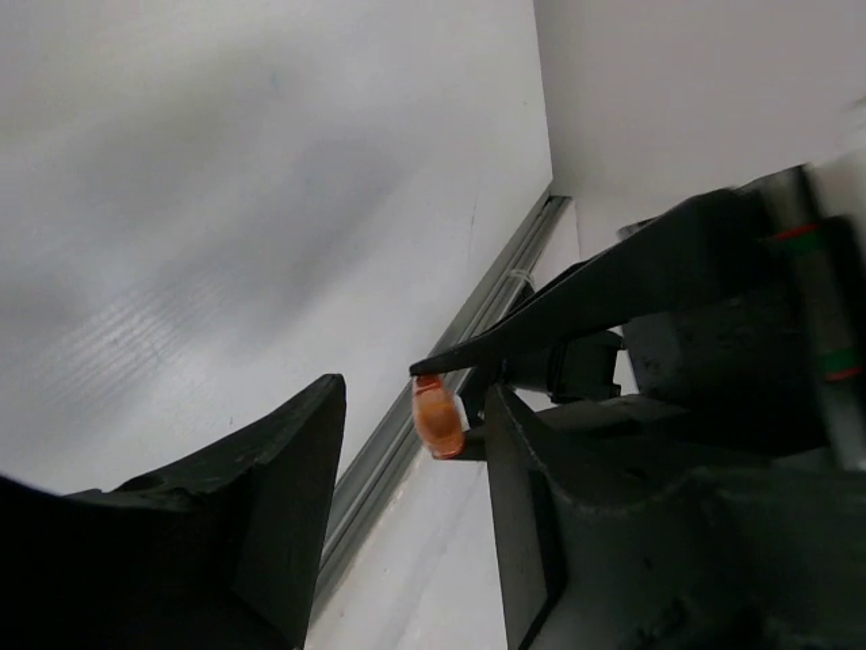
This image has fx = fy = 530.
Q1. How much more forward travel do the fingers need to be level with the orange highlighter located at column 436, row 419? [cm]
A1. 0.5 cm

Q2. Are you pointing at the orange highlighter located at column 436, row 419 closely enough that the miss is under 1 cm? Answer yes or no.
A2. no

